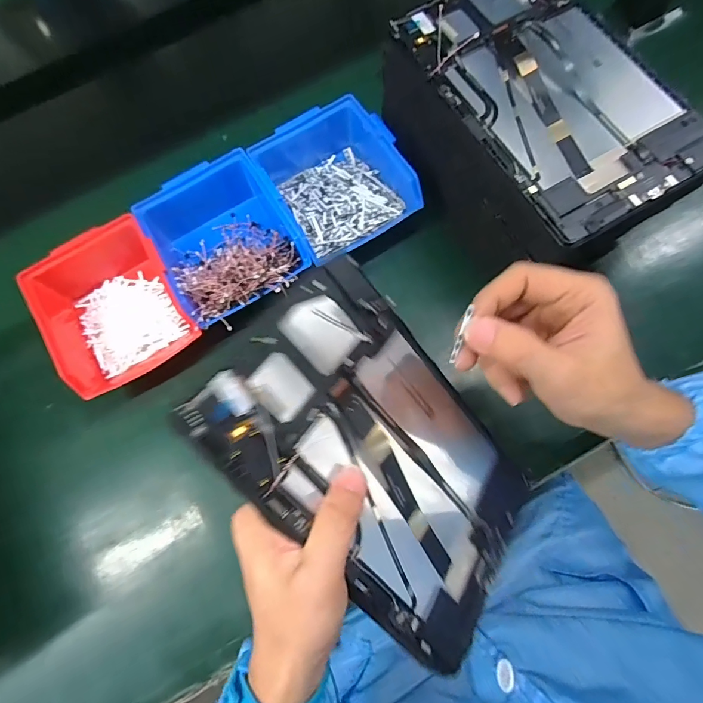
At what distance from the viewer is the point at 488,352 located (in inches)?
9.12

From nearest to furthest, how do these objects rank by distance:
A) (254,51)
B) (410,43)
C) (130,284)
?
(410,43) < (130,284) < (254,51)

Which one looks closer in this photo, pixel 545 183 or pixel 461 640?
pixel 461 640

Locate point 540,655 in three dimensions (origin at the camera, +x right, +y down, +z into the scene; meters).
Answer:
(0.139, 0.224, 0.313)

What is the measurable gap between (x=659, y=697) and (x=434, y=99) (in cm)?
42.7

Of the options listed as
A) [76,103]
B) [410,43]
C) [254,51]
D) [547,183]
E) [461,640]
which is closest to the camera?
[461,640]

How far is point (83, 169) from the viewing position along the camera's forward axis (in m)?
0.894

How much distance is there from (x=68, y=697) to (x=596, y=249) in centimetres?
62.4

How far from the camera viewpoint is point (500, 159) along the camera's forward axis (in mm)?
312

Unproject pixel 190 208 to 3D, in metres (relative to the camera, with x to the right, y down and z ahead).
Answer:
(-0.163, -0.144, 0.429)

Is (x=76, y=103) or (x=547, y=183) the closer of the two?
(x=547, y=183)

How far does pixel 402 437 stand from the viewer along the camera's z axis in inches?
10.93

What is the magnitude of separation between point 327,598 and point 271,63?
3.636ft

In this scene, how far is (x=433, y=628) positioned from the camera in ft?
0.866

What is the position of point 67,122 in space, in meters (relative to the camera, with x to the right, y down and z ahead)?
(-0.565, -0.453, 0.841)

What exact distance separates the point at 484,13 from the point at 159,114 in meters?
0.849

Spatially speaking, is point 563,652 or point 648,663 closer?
point 648,663

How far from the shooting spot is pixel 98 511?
0.376 m

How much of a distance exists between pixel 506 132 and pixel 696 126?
5.10 inches

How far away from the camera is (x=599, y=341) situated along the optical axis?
0.783ft

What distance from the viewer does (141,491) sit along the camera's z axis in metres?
0.383

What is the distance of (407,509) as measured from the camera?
27.0cm

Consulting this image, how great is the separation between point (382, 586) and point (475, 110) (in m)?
0.336
